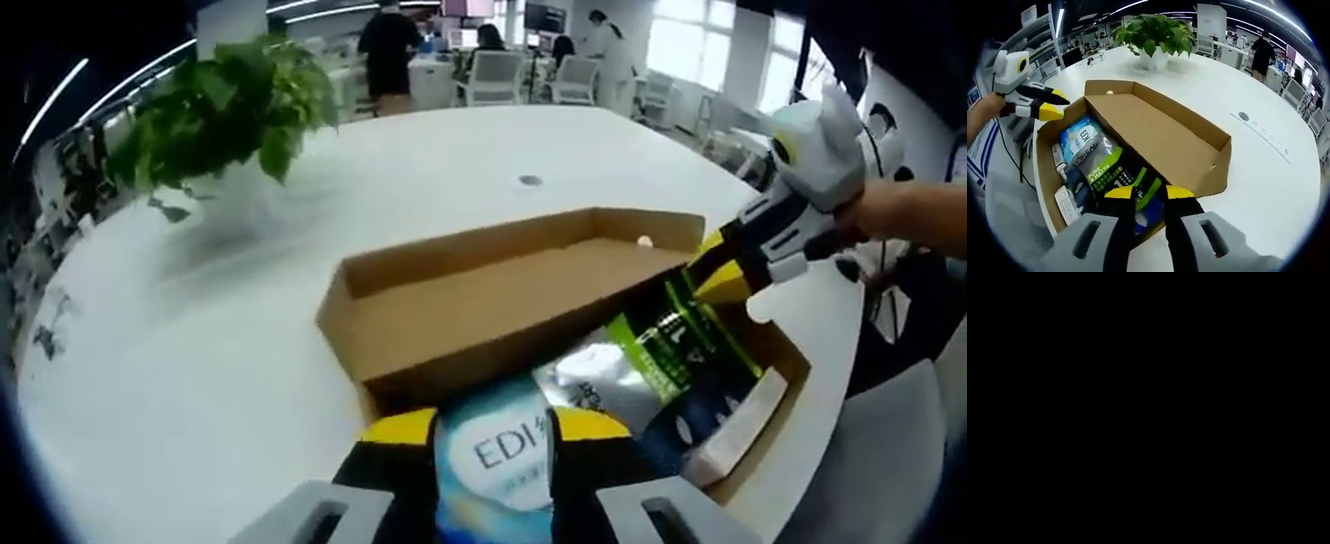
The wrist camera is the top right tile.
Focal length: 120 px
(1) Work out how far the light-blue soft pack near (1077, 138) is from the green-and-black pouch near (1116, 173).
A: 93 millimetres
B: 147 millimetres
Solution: B
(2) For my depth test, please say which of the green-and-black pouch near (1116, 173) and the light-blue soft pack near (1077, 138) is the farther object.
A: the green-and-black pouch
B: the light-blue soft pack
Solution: B
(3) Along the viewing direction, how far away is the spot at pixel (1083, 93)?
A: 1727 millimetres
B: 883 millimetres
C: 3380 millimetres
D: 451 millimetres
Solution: D
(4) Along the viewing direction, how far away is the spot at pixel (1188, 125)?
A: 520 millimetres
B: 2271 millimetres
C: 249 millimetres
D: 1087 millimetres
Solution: C
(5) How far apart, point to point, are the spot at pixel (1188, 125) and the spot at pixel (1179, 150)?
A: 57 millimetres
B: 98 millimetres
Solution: B
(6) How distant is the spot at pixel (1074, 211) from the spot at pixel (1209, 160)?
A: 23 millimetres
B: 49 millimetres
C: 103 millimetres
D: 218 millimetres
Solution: D
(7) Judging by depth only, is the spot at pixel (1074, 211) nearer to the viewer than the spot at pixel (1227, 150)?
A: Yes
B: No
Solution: A
